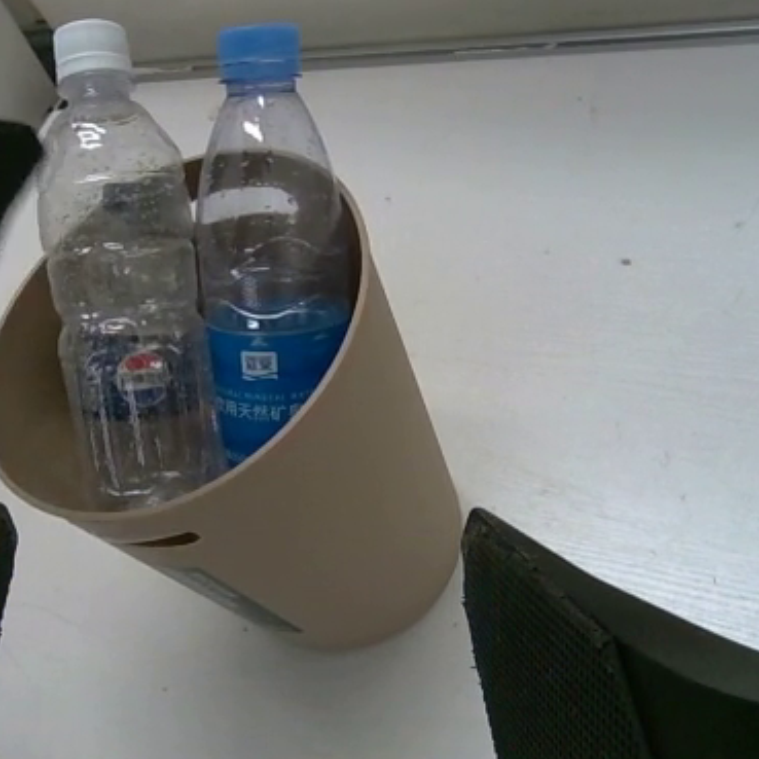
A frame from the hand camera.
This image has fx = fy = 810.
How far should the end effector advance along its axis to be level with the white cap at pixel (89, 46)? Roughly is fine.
about 23 cm
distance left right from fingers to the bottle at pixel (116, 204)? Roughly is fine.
left 6 cm
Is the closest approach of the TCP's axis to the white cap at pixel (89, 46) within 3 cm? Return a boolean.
false
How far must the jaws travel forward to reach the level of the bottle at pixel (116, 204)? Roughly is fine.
about 19 cm
